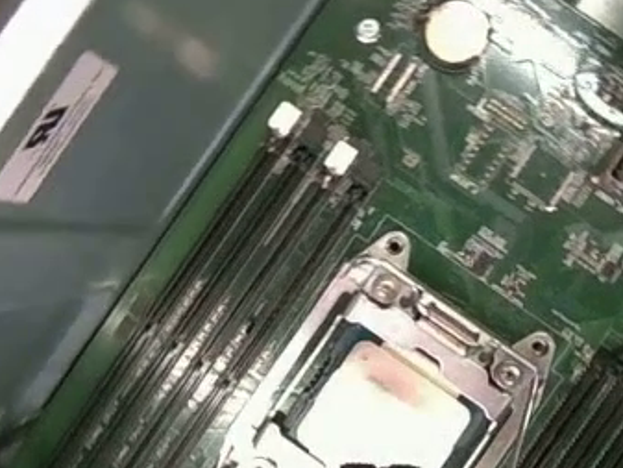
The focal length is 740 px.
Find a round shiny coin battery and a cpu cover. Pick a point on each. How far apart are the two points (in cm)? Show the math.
Round shiny coin battery: at (455, 36), depth ≈ 23.0 cm
Cpu cover: at (496, 385), depth ≈ 22.7 cm
Gap in the image plane ≈ 10.9 cm
Depth gap = 23.0 - 22.7 = 0.3 cm
Distance = sqrt(gap in the image plane^2 + depth gap^2) = sqrt(10.9^2 + 0.3^2) = 10.9 cm
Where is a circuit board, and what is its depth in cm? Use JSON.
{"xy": [581, 228], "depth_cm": 23.3}
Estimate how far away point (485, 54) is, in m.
0.235
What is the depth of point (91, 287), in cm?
21.0
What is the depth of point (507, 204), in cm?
23.4
